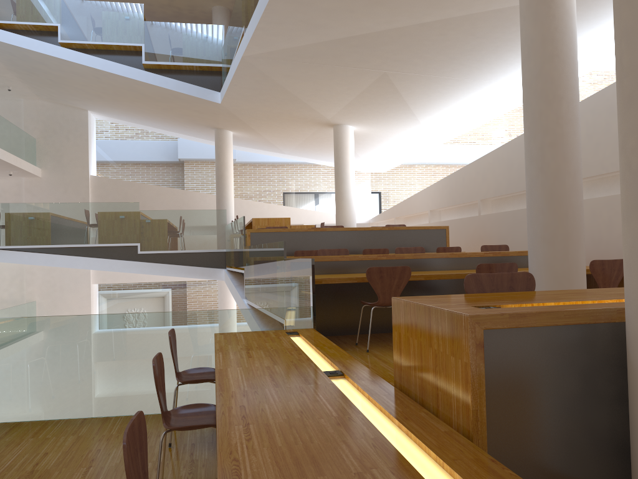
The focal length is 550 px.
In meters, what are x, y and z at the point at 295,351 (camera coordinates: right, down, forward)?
(-0.14, 0.67, 3.31)

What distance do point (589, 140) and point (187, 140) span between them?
1105 centimetres

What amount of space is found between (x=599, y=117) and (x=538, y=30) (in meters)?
2.53

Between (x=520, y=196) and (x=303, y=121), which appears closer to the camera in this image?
(x=520, y=196)

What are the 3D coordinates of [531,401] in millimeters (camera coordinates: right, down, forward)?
(682, 520, 1770)

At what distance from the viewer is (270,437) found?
1763 millimetres

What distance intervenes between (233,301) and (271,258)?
742cm

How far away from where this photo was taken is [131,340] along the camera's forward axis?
13.7 feet

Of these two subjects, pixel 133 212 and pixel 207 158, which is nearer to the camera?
pixel 133 212

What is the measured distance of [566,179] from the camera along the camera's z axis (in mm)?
4299

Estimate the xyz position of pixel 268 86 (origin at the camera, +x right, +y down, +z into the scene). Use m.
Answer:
(-0.82, -2.49, 9.00)

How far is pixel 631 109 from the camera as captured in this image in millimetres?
1609

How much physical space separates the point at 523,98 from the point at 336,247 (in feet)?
14.2

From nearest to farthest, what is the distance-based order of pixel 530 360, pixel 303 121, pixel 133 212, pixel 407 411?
pixel 530 360
pixel 407 411
pixel 133 212
pixel 303 121

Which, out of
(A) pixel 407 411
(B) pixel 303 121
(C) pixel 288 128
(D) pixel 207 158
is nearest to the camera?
(A) pixel 407 411

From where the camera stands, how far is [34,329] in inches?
161

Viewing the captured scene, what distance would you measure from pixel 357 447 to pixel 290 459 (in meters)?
0.21

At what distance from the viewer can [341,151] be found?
37.3ft

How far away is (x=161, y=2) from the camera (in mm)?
13294

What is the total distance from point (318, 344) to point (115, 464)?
137 centimetres

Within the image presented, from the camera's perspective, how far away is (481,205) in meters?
9.29

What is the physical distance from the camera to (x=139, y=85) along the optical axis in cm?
1075
